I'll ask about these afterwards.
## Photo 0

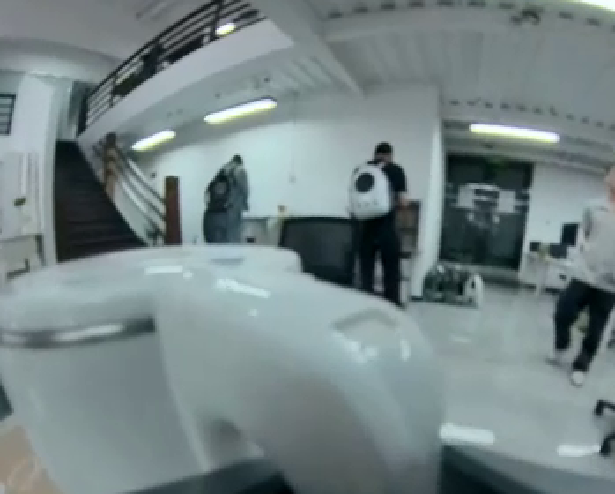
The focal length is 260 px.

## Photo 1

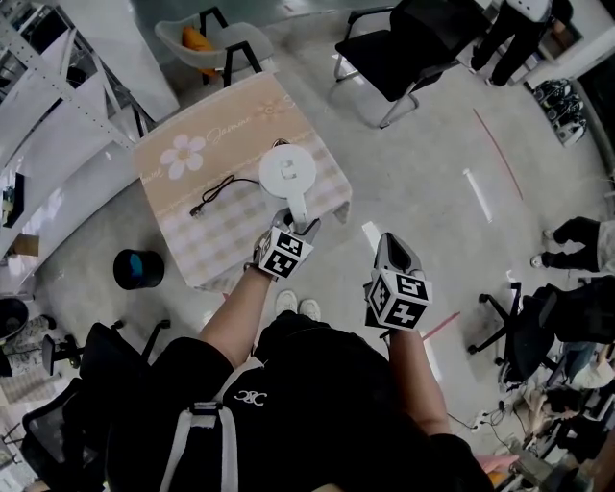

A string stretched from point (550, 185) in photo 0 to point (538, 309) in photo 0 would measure 2.8 m.
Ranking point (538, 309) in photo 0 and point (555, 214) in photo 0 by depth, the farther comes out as point (555, 214) in photo 0.
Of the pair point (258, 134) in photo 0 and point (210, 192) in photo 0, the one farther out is point (258, 134) in photo 0.
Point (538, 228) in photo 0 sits 3.9 m from the camera.
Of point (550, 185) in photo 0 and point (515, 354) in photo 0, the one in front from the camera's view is point (515, 354) in photo 0.
